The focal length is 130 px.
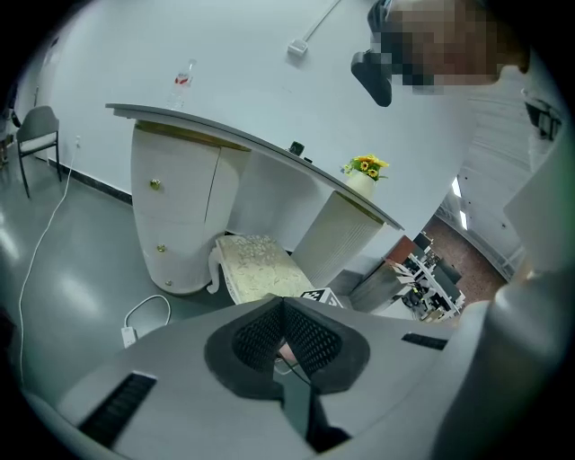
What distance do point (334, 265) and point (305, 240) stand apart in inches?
7.80

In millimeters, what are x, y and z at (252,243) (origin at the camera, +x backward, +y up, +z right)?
(-486, -46, -120)

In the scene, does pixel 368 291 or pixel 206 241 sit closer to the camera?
pixel 206 241

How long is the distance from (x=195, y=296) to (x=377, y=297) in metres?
1.627

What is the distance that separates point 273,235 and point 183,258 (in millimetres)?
678

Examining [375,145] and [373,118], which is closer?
[373,118]

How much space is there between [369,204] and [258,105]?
723mm

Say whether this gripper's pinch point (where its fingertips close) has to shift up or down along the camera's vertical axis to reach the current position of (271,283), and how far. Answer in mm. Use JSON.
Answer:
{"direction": "down", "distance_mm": 104}

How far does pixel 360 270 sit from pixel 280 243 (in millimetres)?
1073

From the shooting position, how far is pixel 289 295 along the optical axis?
383 millimetres

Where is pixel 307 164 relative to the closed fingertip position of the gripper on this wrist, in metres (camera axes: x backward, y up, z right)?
(-0.172, 0.200, 0.041)

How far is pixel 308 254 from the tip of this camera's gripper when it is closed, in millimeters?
566

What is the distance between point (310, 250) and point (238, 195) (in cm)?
56.3

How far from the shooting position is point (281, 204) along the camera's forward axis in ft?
2.952

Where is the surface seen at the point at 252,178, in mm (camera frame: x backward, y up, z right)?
(-784, 319, -206)

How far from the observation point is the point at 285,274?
43.4 centimetres

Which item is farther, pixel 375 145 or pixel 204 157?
pixel 375 145

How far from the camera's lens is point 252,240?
1.651 feet

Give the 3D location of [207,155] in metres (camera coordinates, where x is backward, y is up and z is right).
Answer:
(-0.266, 0.173, -0.180)

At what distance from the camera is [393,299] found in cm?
112.0

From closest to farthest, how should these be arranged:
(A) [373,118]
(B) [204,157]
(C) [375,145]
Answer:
(B) [204,157], (A) [373,118], (C) [375,145]

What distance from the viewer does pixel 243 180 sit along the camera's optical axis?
783 millimetres

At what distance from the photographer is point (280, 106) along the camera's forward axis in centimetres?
56.8

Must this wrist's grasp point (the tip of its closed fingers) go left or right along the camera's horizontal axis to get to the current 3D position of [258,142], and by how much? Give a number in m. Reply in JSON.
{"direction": "left", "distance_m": 0.059}

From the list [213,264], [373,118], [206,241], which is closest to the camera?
[206,241]

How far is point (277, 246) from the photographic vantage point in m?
0.537

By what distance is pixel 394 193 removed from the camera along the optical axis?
930 millimetres
